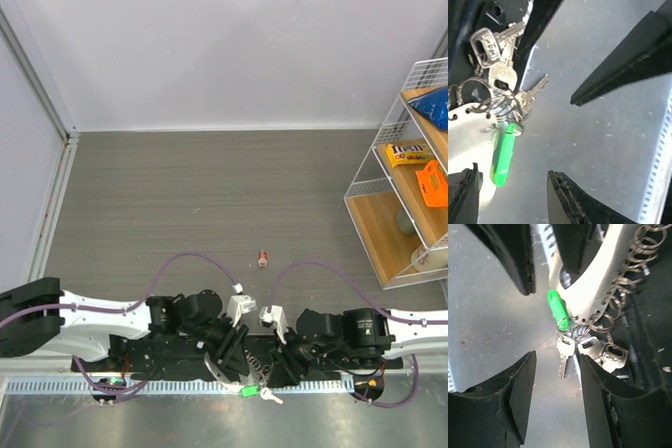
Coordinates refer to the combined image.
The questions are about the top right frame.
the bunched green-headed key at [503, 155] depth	0.218m
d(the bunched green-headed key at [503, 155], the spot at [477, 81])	0.056m
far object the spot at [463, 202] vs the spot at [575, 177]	the spot at [575, 177]
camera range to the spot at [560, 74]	0.286m
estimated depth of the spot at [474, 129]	0.202m
